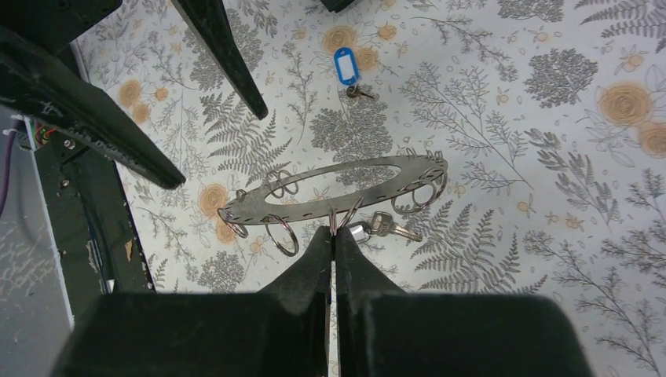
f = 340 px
Am I right that the spot at pixel (75,226) is closer to the camera than the spot at pixel (539,203), or not?

no

Am I right that the spot at pixel (362,115) is closer to the camera than the spot at pixel (494,265), or not?

no

Am I right that the spot at pixel (454,254) is closer to the camera than the spot at pixel (221,137), or not?

yes

Can you tell how far the spot at pixel (504,221) is from the camera?

approximately 12.3 inches

Distance between the spot at pixel (454,254) and the spot at pixel (504,221) please

approximately 2.2 inches

Can you estimate how far the spot at pixel (75,226) is from the spot at pixel (221,137)?

approximately 9.4 inches

Measure the straight-line distance from the spot at pixel (494,265) to the spot at pixel (539,203).

approximately 2.8 inches

